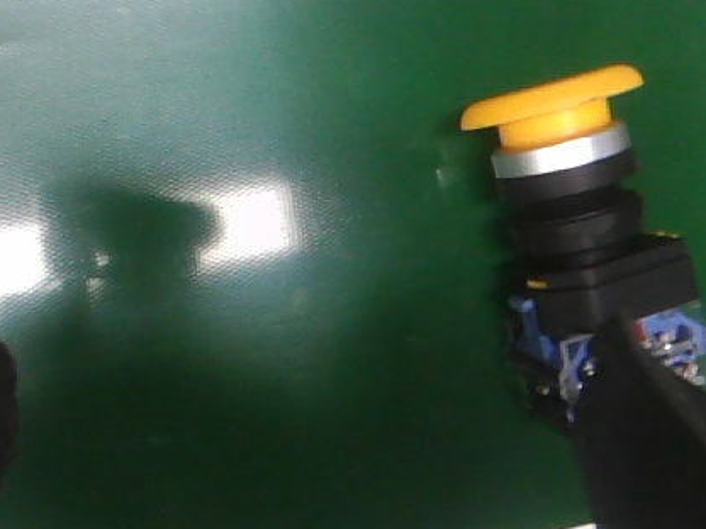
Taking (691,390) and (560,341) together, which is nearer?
(691,390)

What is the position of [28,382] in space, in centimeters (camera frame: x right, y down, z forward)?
(-7.2, 2.6, 18.5)

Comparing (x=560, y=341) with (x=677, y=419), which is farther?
(x=560, y=341)

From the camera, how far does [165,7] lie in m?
0.188

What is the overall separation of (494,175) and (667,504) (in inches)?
5.12

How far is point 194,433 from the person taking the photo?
7.63 inches

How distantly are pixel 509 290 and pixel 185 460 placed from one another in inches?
3.48

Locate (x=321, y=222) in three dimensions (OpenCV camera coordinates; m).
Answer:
(-0.008, -0.010, 0.199)

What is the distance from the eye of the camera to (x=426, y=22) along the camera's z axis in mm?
203

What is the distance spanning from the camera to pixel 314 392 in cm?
20.0

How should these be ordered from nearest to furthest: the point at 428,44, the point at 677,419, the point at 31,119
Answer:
1. the point at 677,419
2. the point at 31,119
3. the point at 428,44

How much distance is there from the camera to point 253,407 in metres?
0.197

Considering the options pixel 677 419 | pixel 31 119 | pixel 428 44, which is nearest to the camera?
pixel 677 419

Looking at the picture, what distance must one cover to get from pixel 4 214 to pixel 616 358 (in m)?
0.138

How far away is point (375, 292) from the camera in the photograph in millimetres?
203

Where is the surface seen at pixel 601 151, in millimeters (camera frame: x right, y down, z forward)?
(53, -24, 181)

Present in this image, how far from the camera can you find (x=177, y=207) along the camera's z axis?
0.191m

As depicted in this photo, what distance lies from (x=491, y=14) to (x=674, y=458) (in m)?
0.146

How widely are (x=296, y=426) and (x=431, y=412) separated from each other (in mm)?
34

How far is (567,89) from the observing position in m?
0.182

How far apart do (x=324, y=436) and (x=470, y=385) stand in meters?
0.038

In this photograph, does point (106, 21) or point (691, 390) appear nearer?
point (691, 390)

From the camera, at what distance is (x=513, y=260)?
0.212 meters
